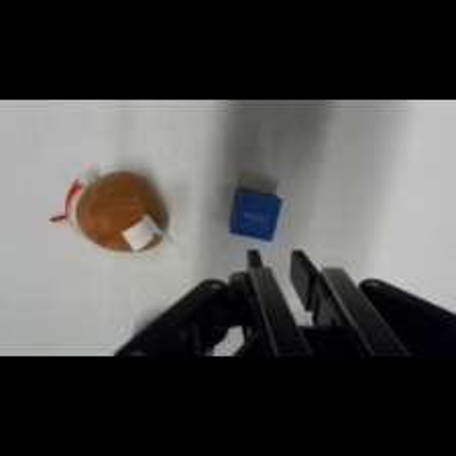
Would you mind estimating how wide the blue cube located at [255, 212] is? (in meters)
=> I'd put it at 0.052m.
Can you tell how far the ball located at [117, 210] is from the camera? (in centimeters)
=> I'd say 27.4cm.
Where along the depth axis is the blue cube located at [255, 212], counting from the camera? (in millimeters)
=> 299mm, roughly.
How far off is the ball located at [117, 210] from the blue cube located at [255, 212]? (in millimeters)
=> About 159mm.
